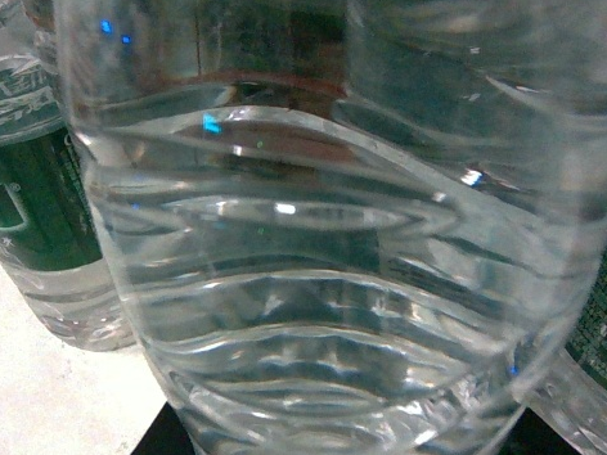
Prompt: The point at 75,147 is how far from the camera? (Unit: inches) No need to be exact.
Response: 6

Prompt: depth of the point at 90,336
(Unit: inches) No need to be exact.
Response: 8

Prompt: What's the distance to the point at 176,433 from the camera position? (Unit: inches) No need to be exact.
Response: 3

